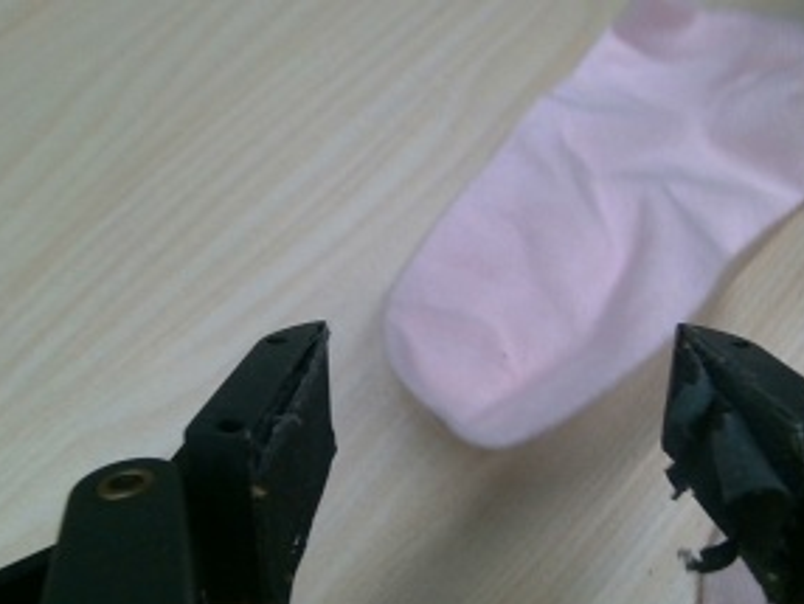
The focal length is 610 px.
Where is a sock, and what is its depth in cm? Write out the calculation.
Position in the image: (707, 119)
Endpoints: (541, 98), (718, 271)
Size in pixels = √((718 − 541)² + (271 − 98)²) = 248 px
Physical size ≈ 7.6 cm
Distance from the camera = focal length × physical size ÷ size in pixels = 610 × 7.6 ÷ 248 = 18.7 cm
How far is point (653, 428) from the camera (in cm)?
16.0
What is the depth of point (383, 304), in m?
0.176
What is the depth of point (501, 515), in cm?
15.3
